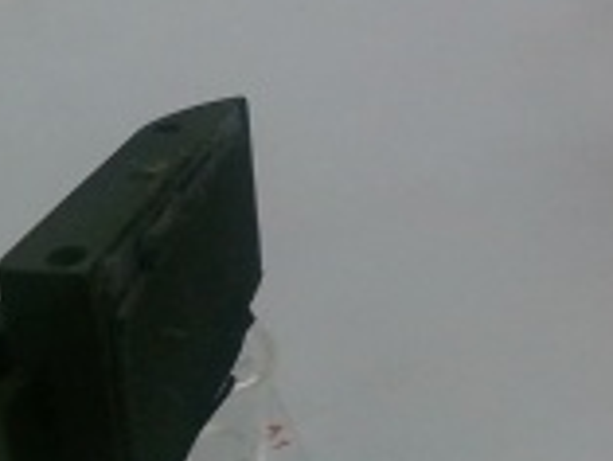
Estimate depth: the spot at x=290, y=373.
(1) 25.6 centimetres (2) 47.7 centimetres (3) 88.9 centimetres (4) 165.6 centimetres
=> (1)
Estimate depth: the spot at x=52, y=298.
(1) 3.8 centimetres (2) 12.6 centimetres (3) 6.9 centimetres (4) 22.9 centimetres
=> (3)
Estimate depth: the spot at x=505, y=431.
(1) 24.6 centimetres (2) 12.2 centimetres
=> (1)
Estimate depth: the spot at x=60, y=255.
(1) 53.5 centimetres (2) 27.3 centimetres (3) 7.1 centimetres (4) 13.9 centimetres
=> (3)
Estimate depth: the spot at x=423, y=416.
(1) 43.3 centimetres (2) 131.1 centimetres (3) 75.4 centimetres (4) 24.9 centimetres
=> (4)
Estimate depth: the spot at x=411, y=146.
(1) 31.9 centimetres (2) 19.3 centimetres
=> (1)
